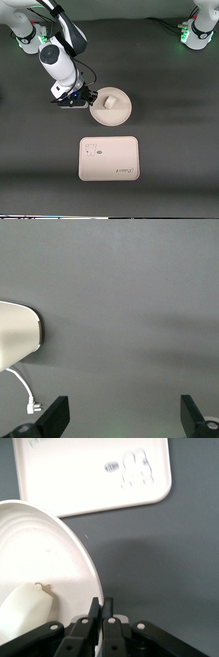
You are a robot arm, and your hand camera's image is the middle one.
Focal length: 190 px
my fingertips and the white appliance at <3, 343>, less than 51 centimetres apart? Yes or no?
Yes.

